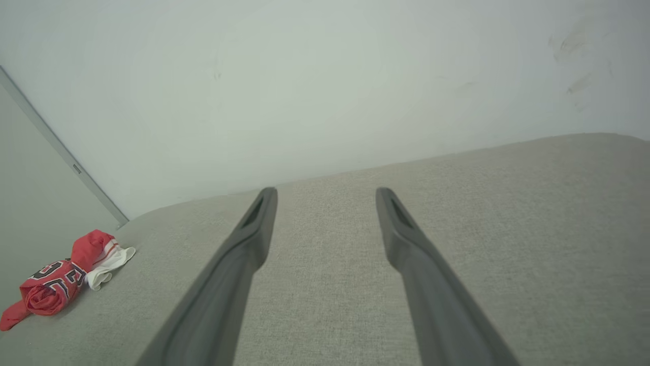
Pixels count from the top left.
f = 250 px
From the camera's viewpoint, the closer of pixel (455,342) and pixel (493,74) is pixel (455,342).
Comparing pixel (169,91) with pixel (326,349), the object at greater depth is pixel (169,91).
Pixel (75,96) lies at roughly 0.710 m from the camera.
